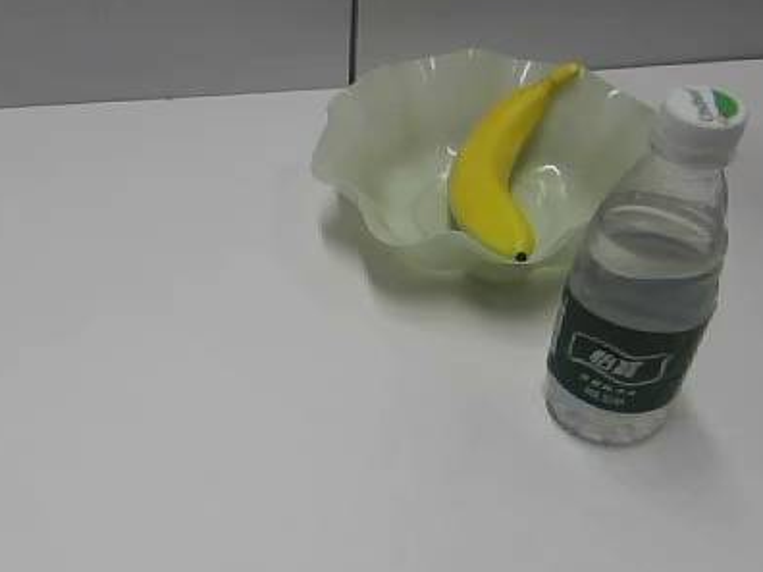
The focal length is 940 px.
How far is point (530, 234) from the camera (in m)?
0.508
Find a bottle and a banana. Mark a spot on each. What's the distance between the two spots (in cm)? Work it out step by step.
Bottle: pixel (638, 305), depth ≈ 40.1 cm
Banana: pixel (488, 212), depth ≈ 52.1 cm
Offset across the image ≈ 7.7 cm
Depth offset = 52.1 - 40.1 = 12.0 cm
Distance = sqrt(offset across the image^2 + depth offset^2) = sqrt(7.7^2 + 12.0^2) = 14.3 cm
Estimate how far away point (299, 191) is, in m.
0.614
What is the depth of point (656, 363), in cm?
42.2
